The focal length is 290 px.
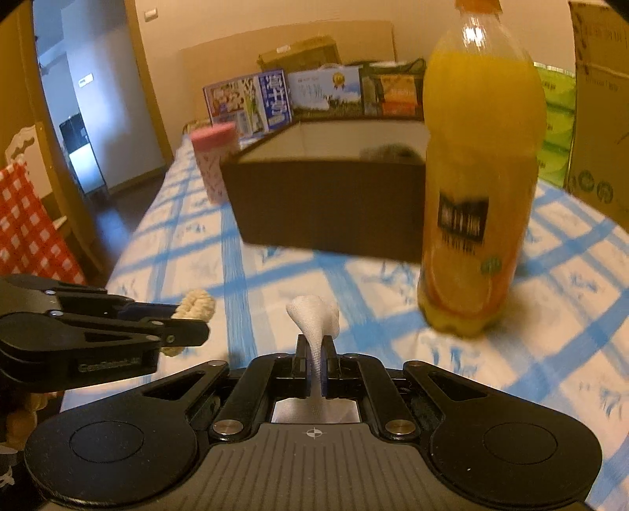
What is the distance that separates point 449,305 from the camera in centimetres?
21.8

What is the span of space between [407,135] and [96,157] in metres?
3.143

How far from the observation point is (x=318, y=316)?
135mm

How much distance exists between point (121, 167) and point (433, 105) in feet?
10.440

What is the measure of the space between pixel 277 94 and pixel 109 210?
2.370m

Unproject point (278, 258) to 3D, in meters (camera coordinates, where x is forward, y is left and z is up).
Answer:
(0.354, 0.043, 0.017)

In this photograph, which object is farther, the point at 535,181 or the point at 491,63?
the point at 535,181

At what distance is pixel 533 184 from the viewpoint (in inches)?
5.79

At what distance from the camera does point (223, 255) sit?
37.4 centimetres

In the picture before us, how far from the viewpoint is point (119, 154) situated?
2.312 meters

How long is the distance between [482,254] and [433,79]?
121mm

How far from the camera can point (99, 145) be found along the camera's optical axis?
2178 mm

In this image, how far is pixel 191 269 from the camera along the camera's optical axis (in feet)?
1.189

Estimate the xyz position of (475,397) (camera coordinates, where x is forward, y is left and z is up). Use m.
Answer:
(0.067, -0.045, -0.035)

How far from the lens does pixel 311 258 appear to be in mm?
343

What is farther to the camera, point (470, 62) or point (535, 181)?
point (535, 181)

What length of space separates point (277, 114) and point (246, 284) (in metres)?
0.802

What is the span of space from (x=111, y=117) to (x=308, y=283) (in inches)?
119.11

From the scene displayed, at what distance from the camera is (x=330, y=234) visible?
32.4 centimetres

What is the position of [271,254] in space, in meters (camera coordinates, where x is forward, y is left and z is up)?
(0.361, 0.052, 0.022)

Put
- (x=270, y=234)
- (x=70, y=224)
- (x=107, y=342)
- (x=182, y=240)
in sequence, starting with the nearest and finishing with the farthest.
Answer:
1. (x=107, y=342)
2. (x=270, y=234)
3. (x=182, y=240)
4. (x=70, y=224)

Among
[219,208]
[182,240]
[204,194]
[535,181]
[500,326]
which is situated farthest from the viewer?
[204,194]

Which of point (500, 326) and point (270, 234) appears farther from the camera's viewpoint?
point (270, 234)
